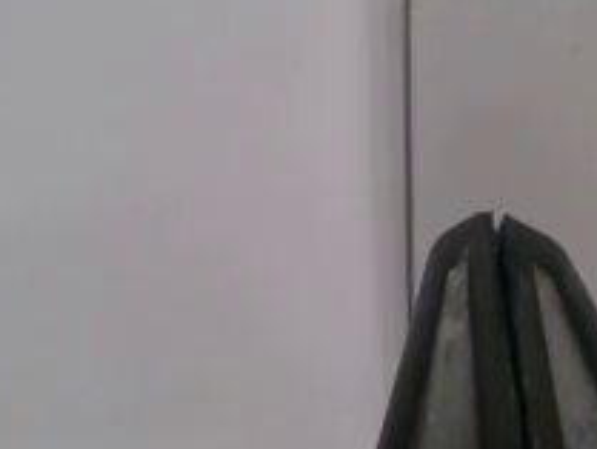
1. Depth of the point at (347, 87) from the viewer? [cm] No need to be exact.
roughly 75 cm
2. the depth at the point at (69, 347)? [cm] No need to be exact.
roughly 93 cm
3. Tell me if the point at (581, 98) is farther away than the point at (98, 347).
no
